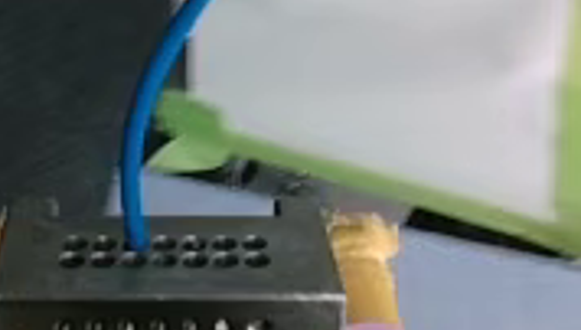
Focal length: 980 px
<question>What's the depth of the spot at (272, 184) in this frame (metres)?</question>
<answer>0.773</answer>
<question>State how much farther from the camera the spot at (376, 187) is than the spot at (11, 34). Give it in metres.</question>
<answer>0.145</answer>
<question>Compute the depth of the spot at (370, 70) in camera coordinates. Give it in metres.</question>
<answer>0.628</answer>
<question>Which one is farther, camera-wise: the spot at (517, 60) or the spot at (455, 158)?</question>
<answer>spot at (455, 158)</answer>
